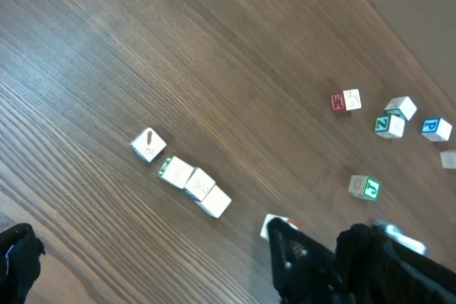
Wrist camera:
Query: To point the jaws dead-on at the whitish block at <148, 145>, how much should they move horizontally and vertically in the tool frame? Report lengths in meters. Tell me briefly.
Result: Move the gripper 0.054 m left and 0.116 m down.
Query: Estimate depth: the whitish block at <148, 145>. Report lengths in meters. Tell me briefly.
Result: About 0.382 m from the camera.
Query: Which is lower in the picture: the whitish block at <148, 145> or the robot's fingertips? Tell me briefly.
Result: The robot's fingertips are lower in the picture.
